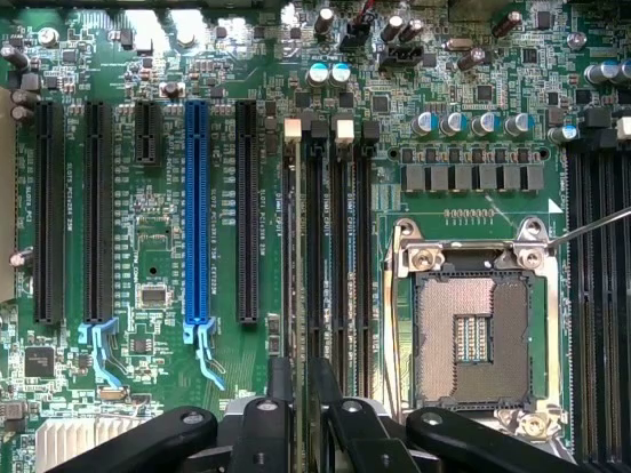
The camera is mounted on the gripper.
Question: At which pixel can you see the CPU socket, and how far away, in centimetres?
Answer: (x=472, y=335), 19.1 cm

